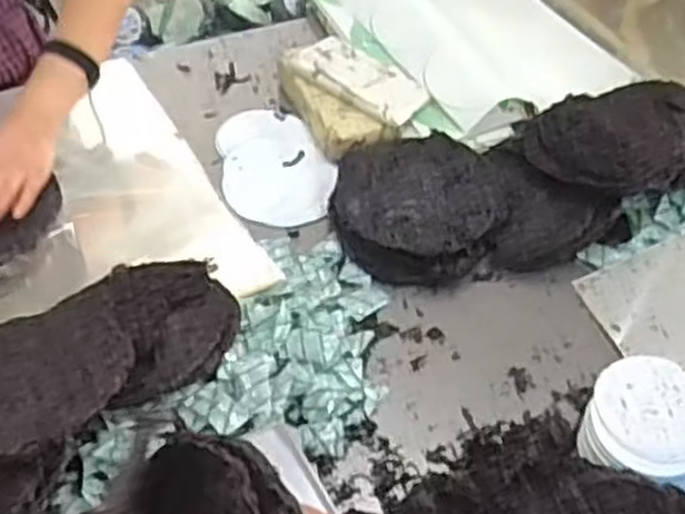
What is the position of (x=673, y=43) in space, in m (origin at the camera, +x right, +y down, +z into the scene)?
(0.575, -0.371, 1.409)

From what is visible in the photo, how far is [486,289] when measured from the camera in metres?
0.997

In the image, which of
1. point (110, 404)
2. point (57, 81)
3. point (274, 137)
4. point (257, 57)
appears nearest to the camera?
point (110, 404)

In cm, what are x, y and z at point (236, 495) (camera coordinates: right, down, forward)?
(-6.0, 13.7, 48.6)

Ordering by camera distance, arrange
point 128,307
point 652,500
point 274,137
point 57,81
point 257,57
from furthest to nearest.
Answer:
1. point 257,57
2. point 274,137
3. point 57,81
4. point 128,307
5. point 652,500

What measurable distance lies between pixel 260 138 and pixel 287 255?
216mm

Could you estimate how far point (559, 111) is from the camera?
1.112 m

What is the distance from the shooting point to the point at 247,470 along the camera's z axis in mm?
496

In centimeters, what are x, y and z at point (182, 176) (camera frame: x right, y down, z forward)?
(-21.0, -10.7, 112.7)

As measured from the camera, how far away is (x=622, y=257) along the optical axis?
3.322ft

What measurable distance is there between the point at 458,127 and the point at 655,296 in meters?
0.343

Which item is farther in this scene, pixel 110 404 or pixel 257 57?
pixel 257 57

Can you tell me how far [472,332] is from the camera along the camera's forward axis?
952 millimetres

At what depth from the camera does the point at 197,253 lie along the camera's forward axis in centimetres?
102.8

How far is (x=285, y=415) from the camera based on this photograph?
2.793 ft

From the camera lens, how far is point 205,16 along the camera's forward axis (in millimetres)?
2230

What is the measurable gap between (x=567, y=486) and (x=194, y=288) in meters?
0.443

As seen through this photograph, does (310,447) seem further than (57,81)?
No

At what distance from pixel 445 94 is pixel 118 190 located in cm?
47.7

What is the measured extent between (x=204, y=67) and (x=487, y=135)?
1.426 feet

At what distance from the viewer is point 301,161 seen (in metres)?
1.116

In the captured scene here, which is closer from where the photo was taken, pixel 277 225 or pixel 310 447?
pixel 310 447

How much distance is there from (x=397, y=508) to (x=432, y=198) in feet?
1.267
